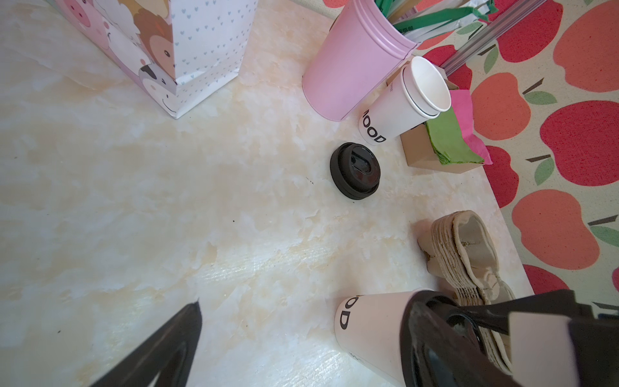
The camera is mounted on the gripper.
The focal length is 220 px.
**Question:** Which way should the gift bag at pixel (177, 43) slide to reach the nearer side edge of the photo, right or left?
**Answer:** Left

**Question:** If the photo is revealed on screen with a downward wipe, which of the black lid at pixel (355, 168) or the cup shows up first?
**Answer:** The black lid

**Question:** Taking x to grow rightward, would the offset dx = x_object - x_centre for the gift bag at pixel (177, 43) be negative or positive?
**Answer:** Negative

